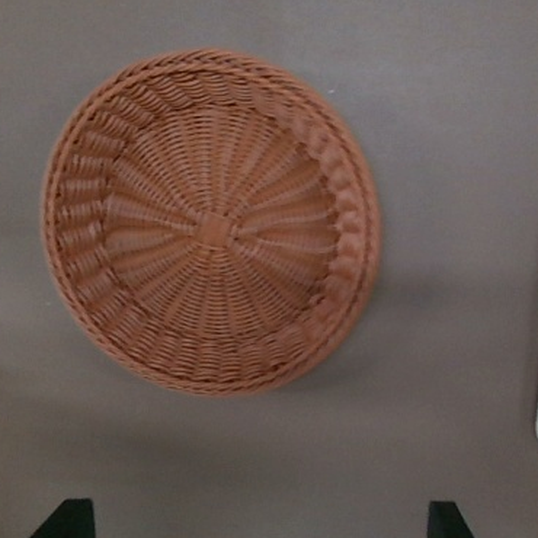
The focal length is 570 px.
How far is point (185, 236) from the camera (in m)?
0.524
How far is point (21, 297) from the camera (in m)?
0.567
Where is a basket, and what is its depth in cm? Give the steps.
Pixel: (211, 231)
Endpoints: (211, 50), (211, 394)
Size in the image = 394 − 50 = 344 px
Real size ≈ 29.1 cm
Distance = focal length × real size / size in the image = 570 × 29.1 / 344 = 48.2 cm
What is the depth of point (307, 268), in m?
0.523
